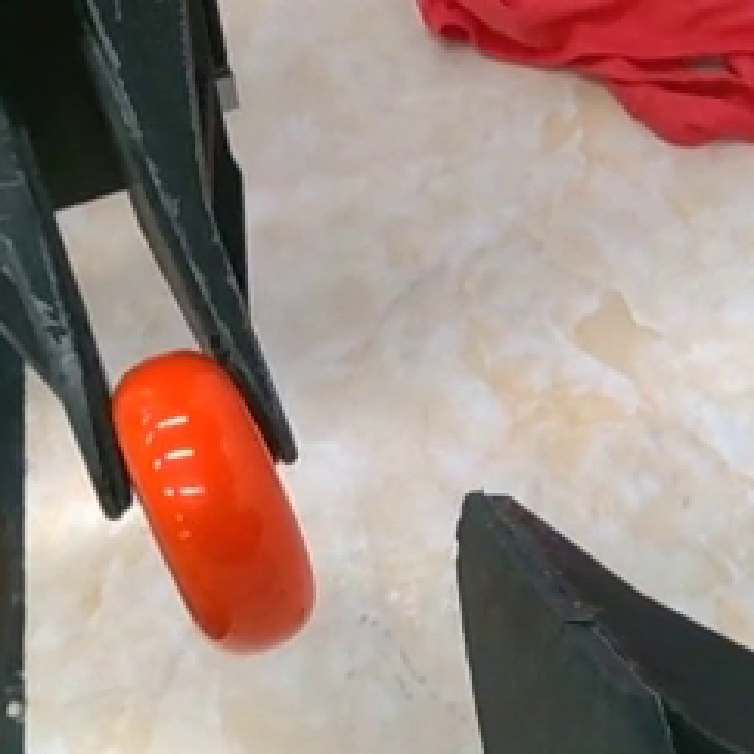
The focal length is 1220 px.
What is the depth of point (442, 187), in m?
0.539
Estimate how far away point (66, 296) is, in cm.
19.3
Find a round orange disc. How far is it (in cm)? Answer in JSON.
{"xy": [200, 463], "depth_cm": 17.4}
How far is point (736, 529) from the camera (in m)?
0.420
